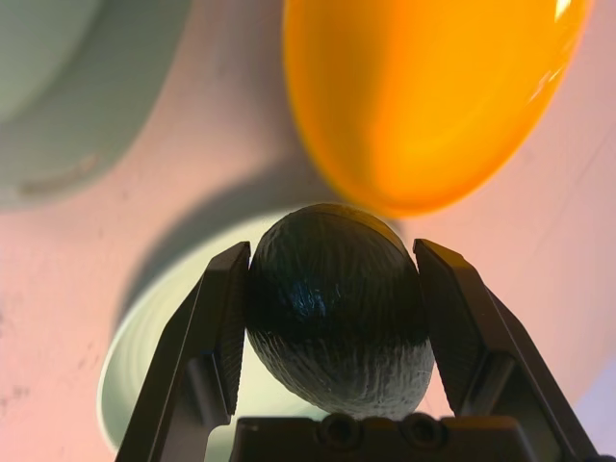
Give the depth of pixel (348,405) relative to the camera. 0.111 m
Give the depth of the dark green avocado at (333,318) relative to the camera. 0.101 m
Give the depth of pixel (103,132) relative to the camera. 0.154 m
